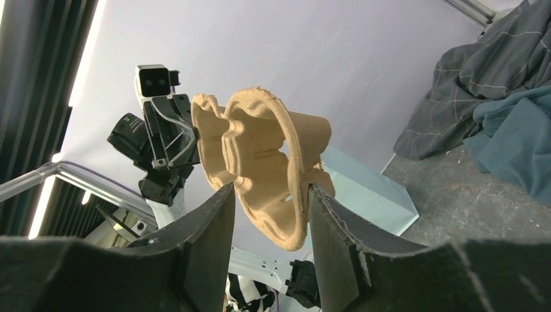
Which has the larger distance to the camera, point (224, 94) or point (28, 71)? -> point (28, 71)
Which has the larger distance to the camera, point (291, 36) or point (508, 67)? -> point (291, 36)
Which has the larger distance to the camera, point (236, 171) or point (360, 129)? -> point (360, 129)
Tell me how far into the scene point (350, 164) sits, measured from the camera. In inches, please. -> 24.5
